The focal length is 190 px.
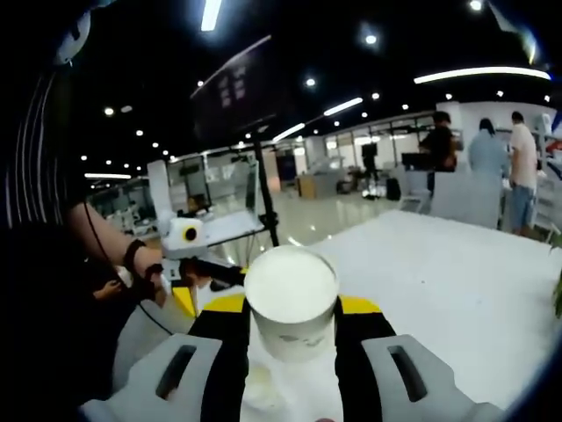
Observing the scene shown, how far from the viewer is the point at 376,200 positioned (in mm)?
4651

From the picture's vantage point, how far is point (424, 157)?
3891 millimetres

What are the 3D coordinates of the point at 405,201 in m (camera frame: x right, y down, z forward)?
(1.490, -0.159, 2.091)

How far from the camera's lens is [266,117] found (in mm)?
571

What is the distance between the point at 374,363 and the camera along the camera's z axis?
0.048 meters

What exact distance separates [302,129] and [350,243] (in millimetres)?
5960

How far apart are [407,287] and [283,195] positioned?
606.0 cm

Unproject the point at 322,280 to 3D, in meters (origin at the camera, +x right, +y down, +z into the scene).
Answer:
(0.018, 0.036, 0.097)

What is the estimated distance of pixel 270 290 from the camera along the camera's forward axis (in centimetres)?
9.1

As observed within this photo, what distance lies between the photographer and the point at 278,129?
5.857 m

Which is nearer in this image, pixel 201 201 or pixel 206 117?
pixel 206 117

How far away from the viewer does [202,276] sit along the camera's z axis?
0.968ft

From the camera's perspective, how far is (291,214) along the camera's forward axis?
15.308 ft

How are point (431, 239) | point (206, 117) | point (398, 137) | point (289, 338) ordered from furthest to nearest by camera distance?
point (398, 137) → point (206, 117) → point (431, 239) → point (289, 338)

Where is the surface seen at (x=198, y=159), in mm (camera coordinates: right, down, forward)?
(-3426, -2021, 6113)

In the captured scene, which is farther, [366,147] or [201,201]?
[201,201]

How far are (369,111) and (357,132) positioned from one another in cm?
90.9

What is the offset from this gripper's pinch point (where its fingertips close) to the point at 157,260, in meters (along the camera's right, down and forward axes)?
(-0.250, 0.029, 0.138)

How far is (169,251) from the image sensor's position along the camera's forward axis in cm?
25.5

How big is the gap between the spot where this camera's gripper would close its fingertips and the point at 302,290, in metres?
0.039

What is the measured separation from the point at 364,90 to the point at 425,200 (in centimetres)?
328.8

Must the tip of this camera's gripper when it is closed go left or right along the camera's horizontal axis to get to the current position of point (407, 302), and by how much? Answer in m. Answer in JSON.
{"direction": "right", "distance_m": 0.291}

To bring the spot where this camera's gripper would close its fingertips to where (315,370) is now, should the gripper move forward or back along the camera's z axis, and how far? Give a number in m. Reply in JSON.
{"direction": "forward", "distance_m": 0.131}

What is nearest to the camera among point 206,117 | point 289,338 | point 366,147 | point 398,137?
point 289,338

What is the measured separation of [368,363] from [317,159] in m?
6.393

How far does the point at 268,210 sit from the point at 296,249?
75.9cm

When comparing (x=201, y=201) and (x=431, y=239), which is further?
(x=201, y=201)
